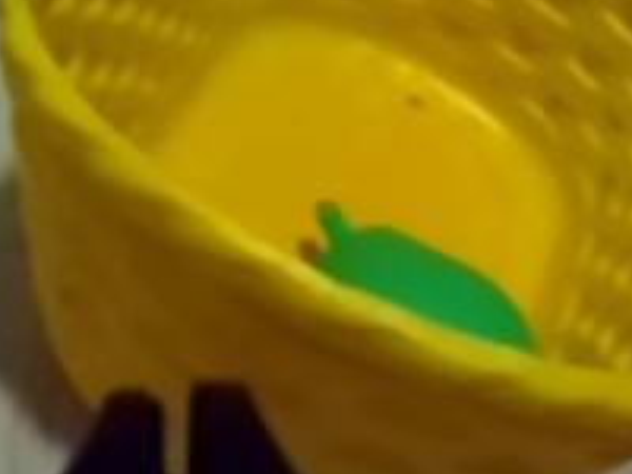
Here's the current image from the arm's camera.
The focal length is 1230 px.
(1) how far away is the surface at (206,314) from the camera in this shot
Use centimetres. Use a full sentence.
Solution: In camera coordinates, the surface at (206,314) has a depth of 22 cm.
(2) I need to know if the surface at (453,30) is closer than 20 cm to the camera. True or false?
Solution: false
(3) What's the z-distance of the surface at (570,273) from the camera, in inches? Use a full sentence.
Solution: In this image, the depth of the surface at (570,273) is roughly 15 in.
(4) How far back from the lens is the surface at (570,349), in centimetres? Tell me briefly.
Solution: The surface at (570,349) sits 34 cm from the camera.
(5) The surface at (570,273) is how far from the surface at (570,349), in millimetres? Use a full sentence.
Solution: The direct distance between the surface at (570,349) and the surface at (570,273) works out to 41 mm.
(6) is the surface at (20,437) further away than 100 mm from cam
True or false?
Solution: true
